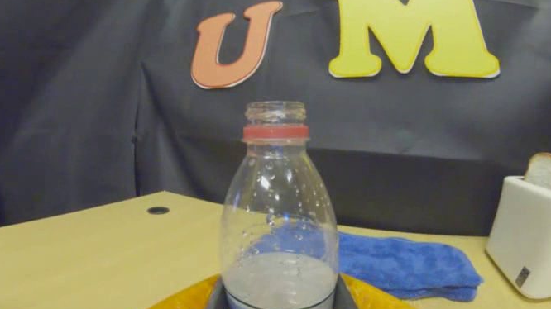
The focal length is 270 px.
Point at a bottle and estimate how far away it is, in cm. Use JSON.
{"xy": [277, 218], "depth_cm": 11.0}
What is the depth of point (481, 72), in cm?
40.0
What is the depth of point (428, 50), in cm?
45.2
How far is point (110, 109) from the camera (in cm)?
80.3
